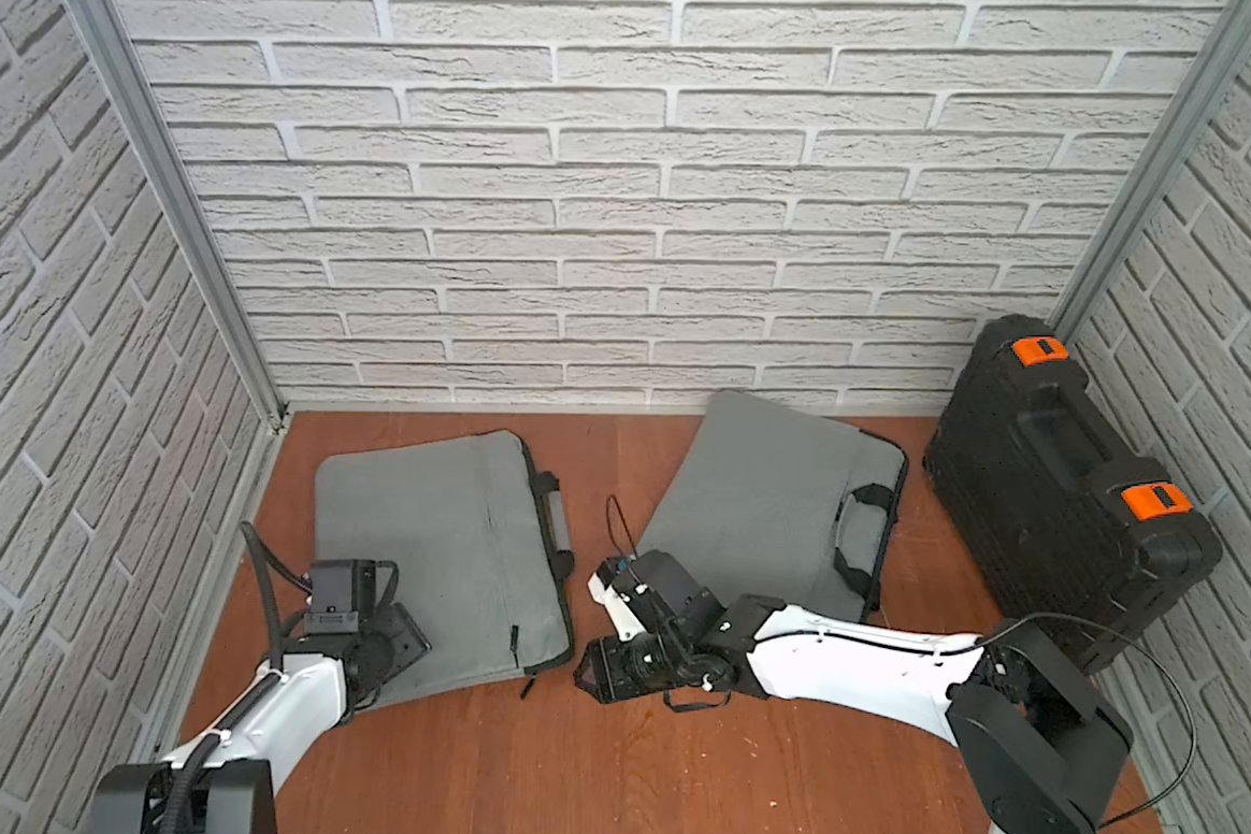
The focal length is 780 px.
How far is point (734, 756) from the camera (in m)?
0.890
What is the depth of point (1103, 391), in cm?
106.2
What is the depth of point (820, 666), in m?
0.581
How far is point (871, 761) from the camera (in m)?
0.890
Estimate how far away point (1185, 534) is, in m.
0.742
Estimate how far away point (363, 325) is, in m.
1.152
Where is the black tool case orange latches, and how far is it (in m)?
(1066, 527), 0.855 m
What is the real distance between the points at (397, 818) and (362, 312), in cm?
69.3
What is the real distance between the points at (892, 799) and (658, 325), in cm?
70.0
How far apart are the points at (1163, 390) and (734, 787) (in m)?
0.702
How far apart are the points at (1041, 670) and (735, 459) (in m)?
0.653
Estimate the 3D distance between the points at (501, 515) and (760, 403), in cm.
46.6
